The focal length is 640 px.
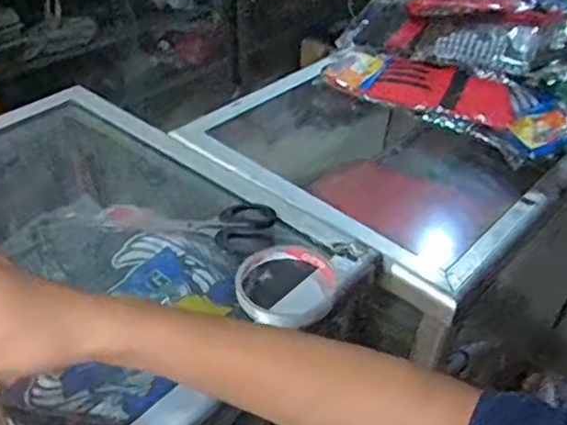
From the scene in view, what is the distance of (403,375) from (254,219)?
272 mm

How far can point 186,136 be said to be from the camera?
2.376 feet

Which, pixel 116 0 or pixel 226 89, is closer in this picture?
pixel 116 0

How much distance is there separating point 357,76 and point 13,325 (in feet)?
1.946

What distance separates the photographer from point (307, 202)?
2.077ft

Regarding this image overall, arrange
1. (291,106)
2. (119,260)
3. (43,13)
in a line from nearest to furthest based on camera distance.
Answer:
(119,260) → (291,106) → (43,13)

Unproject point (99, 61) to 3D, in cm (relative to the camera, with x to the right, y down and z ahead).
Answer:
(-59.7, -49.0, 210.9)

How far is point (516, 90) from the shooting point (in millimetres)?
752

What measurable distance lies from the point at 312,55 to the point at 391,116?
195.0 cm

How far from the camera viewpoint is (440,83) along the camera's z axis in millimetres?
775

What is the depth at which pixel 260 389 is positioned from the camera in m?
0.365

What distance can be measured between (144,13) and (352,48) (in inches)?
56.44

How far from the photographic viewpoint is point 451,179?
82.5cm

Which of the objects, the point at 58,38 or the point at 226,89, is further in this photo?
the point at 226,89

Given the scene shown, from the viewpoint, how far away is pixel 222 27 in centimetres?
233.3

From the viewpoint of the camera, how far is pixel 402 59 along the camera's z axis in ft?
2.688

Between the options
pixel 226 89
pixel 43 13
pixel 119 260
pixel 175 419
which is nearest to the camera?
pixel 175 419

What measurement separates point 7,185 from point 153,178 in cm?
134.1

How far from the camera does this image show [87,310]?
356 mm

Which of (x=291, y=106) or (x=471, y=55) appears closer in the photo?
(x=471, y=55)

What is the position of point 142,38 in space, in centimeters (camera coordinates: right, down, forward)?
(-46.1, -57.3, 212.7)

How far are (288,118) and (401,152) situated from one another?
17.5cm

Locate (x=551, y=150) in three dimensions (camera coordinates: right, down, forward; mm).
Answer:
(293, -68, 695)
